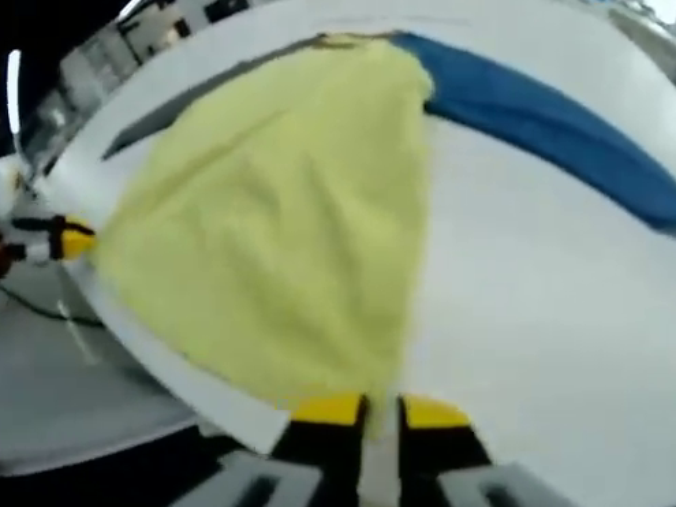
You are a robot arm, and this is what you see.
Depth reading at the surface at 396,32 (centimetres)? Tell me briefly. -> 30.6 centimeters from the camera.
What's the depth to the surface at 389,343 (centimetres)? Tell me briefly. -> I'd estimate 12.9 centimeters.
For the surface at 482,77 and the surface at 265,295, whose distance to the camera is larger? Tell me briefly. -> The surface at 482,77, I'd say.
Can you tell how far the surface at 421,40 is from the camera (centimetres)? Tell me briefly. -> About 27.8 centimeters.
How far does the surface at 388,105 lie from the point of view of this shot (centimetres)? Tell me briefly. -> It's roughly 21.0 centimeters from the lens.
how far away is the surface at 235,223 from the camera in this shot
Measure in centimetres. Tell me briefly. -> Estimated at 19.0 centimeters.
